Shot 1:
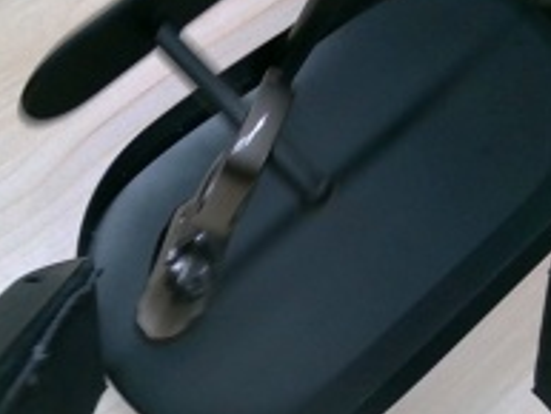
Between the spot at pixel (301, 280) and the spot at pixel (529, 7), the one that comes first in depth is the spot at pixel (301, 280).
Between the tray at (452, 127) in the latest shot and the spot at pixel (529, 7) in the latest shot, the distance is 88 mm.
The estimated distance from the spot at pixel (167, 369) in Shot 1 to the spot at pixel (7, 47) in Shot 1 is 162 mm.
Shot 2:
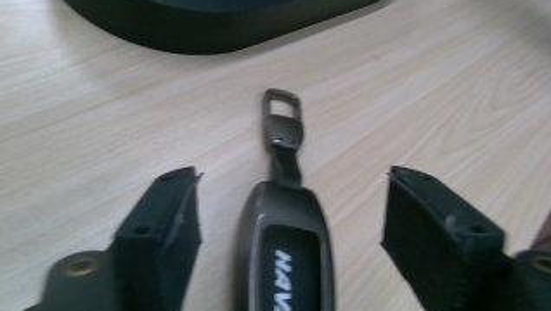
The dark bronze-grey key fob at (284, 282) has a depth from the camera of 136 mm.
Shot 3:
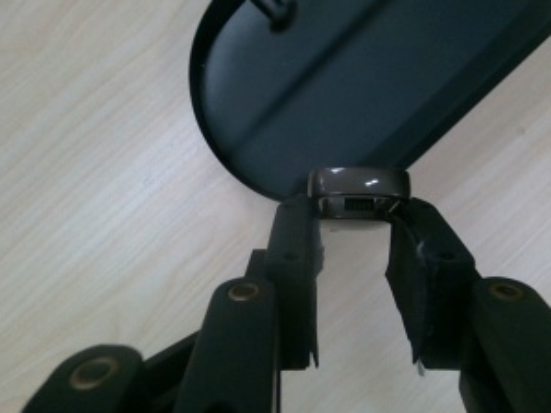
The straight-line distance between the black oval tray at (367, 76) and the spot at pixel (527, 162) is 131 mm.
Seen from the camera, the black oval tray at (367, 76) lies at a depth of 262 mm.
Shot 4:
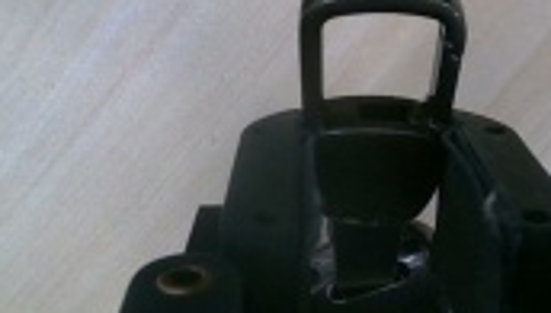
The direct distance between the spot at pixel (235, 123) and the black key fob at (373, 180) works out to 111 mm.
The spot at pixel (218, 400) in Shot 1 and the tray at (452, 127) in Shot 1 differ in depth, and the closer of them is the spot at pixel (218, 400) in Shot 1.
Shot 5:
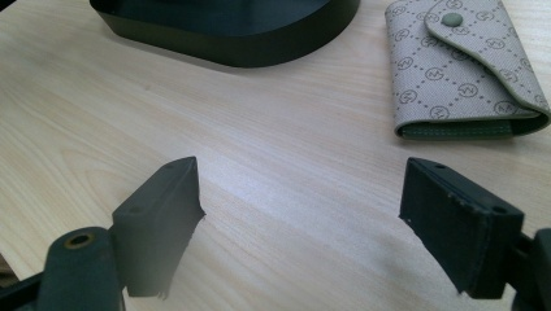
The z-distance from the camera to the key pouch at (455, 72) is 145 mm.
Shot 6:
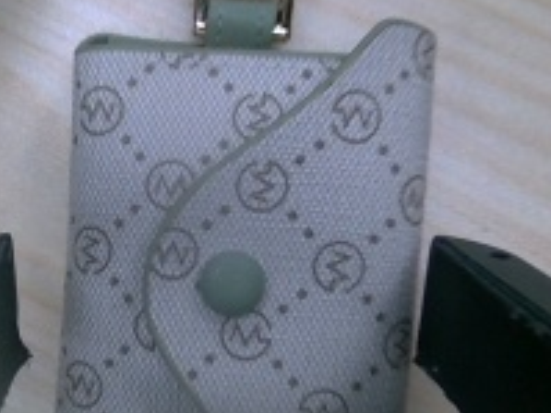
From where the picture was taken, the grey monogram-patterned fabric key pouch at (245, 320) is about 97 mm away.
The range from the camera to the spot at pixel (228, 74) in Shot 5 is 221 mm.
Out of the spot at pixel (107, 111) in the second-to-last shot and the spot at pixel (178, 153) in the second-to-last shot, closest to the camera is the spot at pixel (178, 153) in the second-to-last shot.
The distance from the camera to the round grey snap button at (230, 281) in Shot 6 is 95 mm.
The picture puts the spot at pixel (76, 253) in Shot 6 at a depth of 103 mm.
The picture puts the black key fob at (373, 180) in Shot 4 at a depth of 91 mm.
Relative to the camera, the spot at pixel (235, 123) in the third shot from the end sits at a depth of 199 mm.
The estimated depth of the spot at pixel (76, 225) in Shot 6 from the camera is 104 mm.
